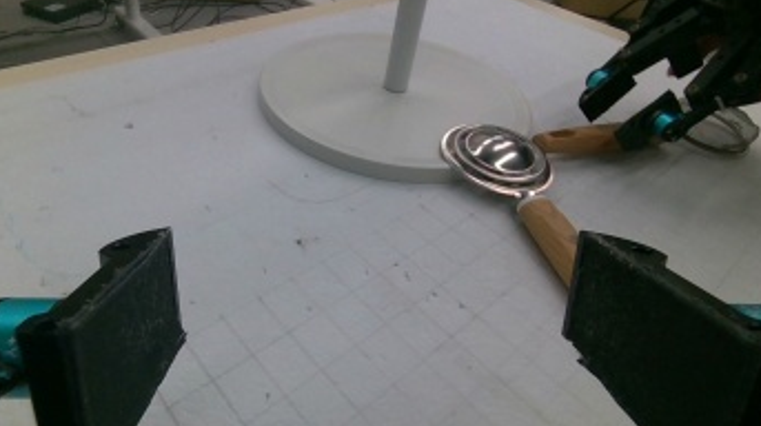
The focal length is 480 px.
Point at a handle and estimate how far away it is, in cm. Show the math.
Location: (553, 234)
Edge pixels: (540, 246), (571, 224)
Size in pixels = √((571 - 540)² + (246 - 224)²) = 38 px
True size ≈ 2.0 cm
Distance from the camera = focal length × true size / size in pixels = 480 × 2.0 / 38 = 25.3 cm
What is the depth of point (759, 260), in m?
0.28
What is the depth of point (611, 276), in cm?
8.6
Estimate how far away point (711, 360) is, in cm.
6.3
